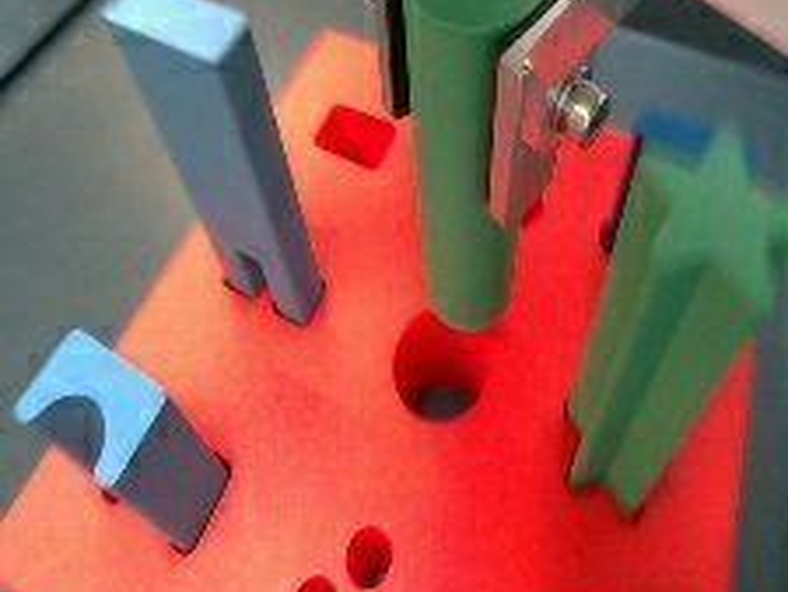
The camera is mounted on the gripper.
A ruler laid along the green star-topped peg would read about 10.2 centimetres.
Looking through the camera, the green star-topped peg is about 10.7 centimetres away.
